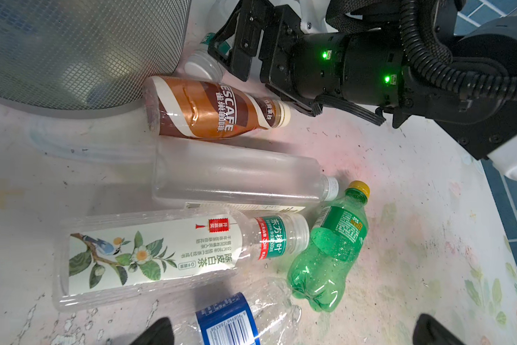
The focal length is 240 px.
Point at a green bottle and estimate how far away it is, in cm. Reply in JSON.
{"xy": [319, 268], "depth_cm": 25.9}
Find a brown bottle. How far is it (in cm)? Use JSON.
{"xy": [190, 108], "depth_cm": 23.2}
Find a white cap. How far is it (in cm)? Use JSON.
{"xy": [332, 193], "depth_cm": 31.1}
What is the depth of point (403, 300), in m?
0.370
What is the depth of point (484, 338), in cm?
43.3
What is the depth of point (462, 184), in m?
0.544
